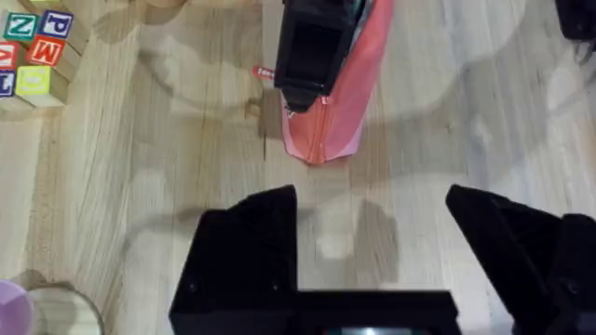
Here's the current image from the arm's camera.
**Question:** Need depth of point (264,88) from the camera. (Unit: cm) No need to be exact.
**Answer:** around 38 cm

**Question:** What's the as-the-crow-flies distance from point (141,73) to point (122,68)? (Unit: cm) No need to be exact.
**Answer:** around 2 cm

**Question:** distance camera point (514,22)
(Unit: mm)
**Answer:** around 430 mm

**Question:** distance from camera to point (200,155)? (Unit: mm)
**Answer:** around 358 mm

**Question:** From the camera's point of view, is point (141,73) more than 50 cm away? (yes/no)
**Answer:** no

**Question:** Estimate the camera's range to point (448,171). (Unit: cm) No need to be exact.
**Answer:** around 38 cm

